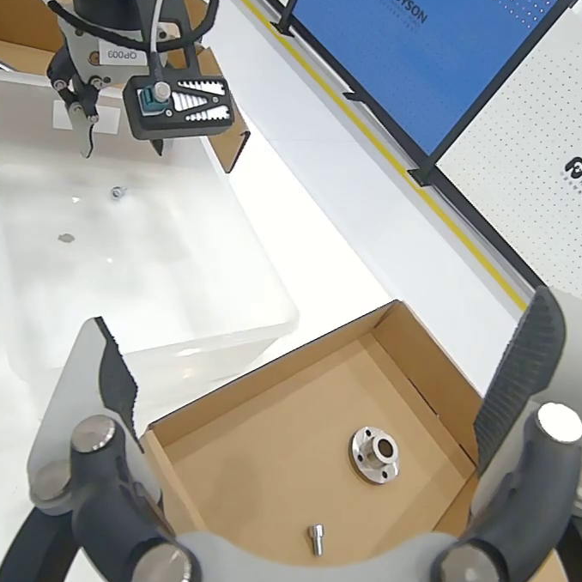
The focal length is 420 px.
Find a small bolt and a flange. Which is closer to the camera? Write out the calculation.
Small bolt: pixel (318, 538), depth ≈ 31.3 cm
Flange: pixel (374, 454), depth ≈ 37.2 cm
Compare the depths: 31.3 < 37.2
Closer: small bolt
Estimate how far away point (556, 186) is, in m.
1.235
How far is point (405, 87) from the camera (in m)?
1.417
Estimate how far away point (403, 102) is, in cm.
144.1
